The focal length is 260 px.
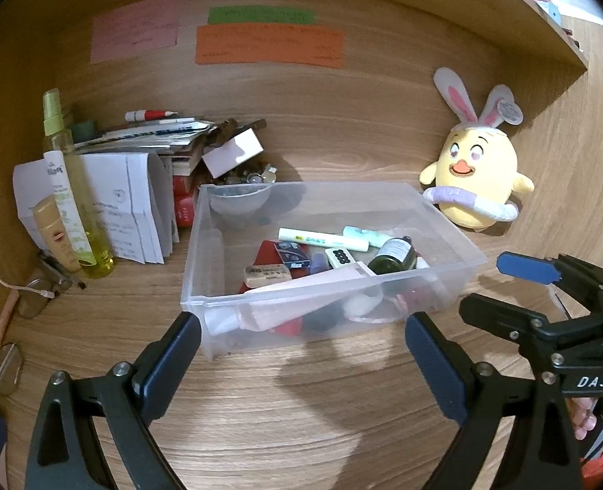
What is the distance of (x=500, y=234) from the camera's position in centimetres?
38.1

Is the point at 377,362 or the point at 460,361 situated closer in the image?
the point at 460,361

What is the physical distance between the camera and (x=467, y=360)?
6.9 cm

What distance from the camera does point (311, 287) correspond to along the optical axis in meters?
0.163

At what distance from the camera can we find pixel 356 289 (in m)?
0.168

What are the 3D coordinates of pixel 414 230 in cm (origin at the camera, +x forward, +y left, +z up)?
(31.0, -14.4, 1.8)

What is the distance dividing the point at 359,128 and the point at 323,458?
422 mm

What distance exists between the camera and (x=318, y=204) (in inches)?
11.99

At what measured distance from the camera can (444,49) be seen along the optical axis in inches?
11.67

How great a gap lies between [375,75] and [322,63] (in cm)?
8.5

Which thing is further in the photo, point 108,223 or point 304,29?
point 304,29

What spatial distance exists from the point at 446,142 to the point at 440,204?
0.113 meters

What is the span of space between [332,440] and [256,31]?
1.493 feet

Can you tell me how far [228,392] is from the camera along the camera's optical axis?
16.9cm

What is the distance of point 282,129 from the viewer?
361mm

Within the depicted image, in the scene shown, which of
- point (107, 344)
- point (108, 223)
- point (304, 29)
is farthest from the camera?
point (304, 29)

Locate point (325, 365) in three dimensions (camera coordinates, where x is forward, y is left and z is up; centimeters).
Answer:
(19.5, -1.9, -9.8)

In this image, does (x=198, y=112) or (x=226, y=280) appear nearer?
(x=226, y=280)

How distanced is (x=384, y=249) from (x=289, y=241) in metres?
0.112

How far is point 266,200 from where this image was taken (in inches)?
11.25

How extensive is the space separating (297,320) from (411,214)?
0.219 m

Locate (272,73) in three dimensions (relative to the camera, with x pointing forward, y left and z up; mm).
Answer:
(307, 41, 242)

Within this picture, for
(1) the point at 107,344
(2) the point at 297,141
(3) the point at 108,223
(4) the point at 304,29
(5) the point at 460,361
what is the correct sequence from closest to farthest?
(5) the point at 460,361
(1) the point at 107,344
(3) the point at 108,223
(4) the point at 304,29
(2) the point at 297,141
